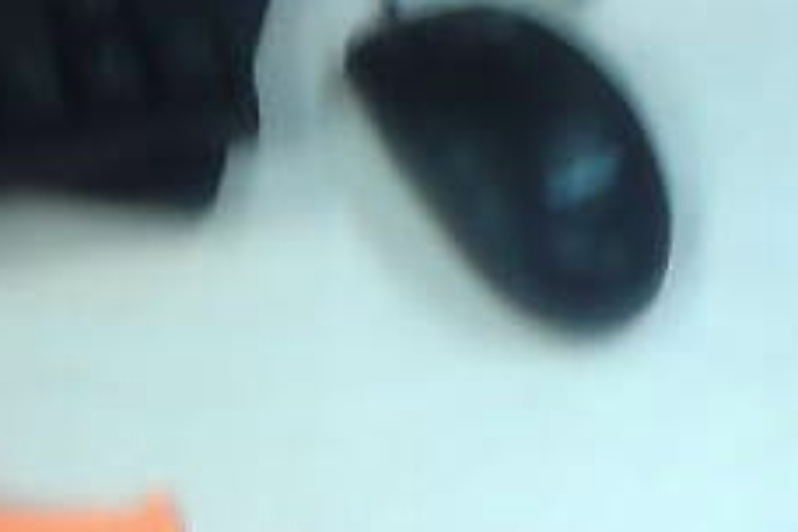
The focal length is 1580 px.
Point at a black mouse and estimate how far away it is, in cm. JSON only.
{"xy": [519, 141], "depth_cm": 39.8}
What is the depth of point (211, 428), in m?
0.386
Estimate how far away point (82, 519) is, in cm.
36.7
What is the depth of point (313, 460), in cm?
38.4
